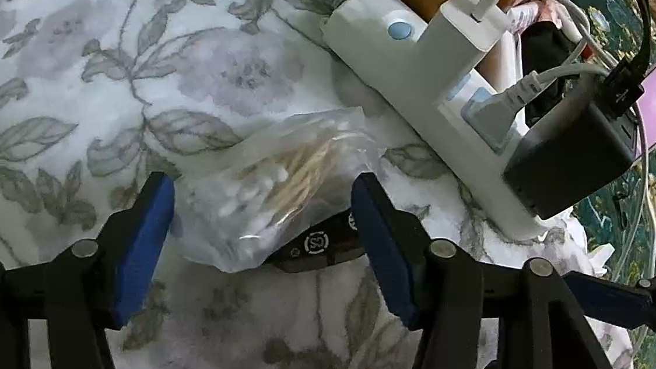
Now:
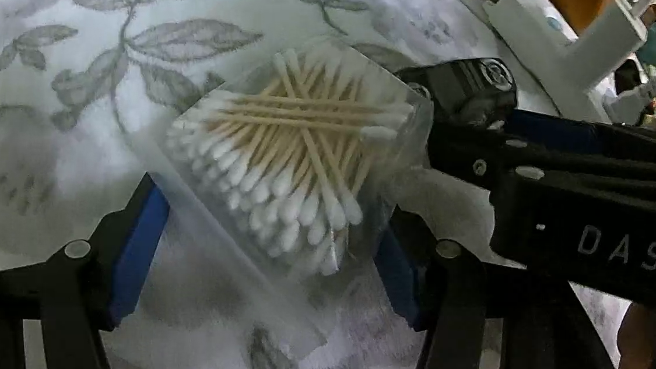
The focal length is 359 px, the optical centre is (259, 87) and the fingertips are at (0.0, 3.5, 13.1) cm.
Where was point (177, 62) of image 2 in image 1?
[19, 162]
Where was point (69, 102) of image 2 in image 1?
out of view
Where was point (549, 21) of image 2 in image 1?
[391, 30]
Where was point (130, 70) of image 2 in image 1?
out of view
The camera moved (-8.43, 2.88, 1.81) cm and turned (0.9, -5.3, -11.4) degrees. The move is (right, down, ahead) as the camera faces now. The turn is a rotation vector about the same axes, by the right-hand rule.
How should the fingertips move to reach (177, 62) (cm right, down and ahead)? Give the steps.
Match in image 1: (19, 162)
Lens distortion: too large to triangulate
Depth by eye ≈ 15.1 cm
Right of the camera = (x − centre x) × depth ÷ focal length = (177 − 259) × 15.1 ÷ 359 = -3.4 cm
Down from the camera = (y − centre y) × depth ÷ focal length = (62 − 87) × 15.1 ÷ 359 = -1.1 cm
From the fingertips = (right, down, depth) − fingertips = (-3.4, -1.1, 15.1) − (0.0, 3.5, 13.1) = (-3.4, -4.6, 2.0) cm
Between the fingers? no
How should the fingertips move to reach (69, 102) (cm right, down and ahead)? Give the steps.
Match in image 1: out of view, so can't triangulate
Depth by eye ≈ 13.4 cm
Right of the camera ≈ -7.9 cm
Down from the camera ≈ 0.6 cm
From the fingertips = (right, down, depth) − fingertips = (-7.9, 0.6, 13.4) − (0.0, 3.5, 13.1) = (-7.9, -2.9, 0.3) cm
Between the fingers? no
